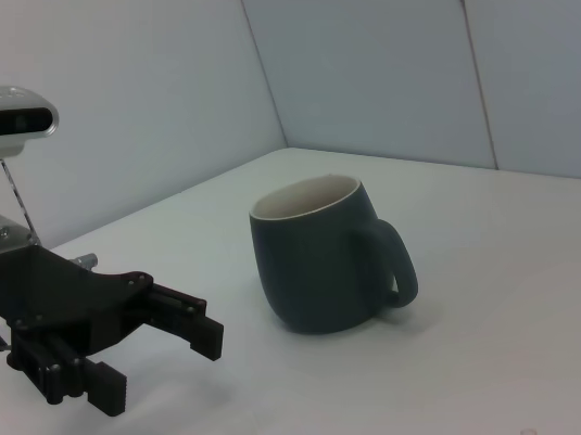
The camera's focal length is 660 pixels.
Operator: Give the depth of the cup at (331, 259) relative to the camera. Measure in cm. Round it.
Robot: 43
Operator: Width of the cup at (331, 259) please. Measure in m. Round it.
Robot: 0.10
